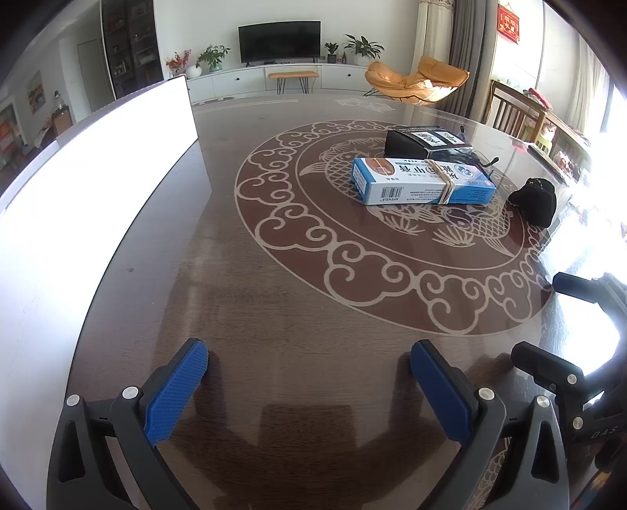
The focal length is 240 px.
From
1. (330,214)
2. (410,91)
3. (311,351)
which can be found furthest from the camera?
(410,91)

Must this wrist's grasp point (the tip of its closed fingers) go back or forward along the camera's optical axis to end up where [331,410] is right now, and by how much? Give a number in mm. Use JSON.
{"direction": "back", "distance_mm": 33}

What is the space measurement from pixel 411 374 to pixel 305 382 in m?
0.053

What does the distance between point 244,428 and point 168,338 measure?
0.065 meters

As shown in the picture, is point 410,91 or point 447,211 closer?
point 447,211

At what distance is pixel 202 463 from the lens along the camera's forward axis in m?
0.078

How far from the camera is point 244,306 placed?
0.129 m

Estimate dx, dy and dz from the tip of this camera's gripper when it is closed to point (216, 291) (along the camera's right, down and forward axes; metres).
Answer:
(-0.052, -0.024, 0.004)

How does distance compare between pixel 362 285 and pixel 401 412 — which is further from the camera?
pixel 362 285

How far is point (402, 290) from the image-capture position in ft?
0.440

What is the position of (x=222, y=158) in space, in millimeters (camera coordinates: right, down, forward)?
(-93, -125, 232)

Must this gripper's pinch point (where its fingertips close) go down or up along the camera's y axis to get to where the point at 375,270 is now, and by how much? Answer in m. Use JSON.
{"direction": "up", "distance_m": 0.036}

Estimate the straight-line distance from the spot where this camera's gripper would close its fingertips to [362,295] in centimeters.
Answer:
3.8

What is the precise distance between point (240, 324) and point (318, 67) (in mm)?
2770

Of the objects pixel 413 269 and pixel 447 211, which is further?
pixel 447 211

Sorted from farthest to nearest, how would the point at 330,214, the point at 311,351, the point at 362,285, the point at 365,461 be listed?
1. the point at 330,214
2. the point at 362,285
3. the point at 311,351
4. the point at 365,461

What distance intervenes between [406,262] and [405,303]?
0.101 feet

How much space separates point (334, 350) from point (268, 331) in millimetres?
35

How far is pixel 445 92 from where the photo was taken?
131.2 centimetres

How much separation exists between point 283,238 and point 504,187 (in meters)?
0.294

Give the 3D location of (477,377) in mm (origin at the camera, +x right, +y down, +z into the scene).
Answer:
(94, 58, 100)

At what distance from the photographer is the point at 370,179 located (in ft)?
0.534

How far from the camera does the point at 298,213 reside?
173 millimetres

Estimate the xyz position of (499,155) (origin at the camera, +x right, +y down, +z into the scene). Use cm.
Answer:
(34.8, -21.2, 29.3)

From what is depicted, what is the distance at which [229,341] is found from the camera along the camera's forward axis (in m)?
0.117

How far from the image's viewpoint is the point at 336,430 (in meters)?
0.091

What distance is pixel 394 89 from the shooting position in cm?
134.1
